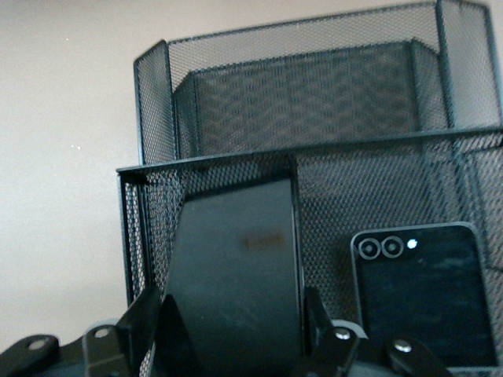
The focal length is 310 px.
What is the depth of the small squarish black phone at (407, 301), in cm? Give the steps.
Actual span ≈ 6.9 cm
Opposite edges: (360, 307), (485, 292)
Span in pixels = √((485 - 360)² + (307 - 292)²) = 126 px
Distance = focal length × actual span / span in pixels = 310 × 6.9 / 126 = 17.0 cm
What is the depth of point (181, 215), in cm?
17.5
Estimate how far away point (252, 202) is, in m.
0.171
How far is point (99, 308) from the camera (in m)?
0.351
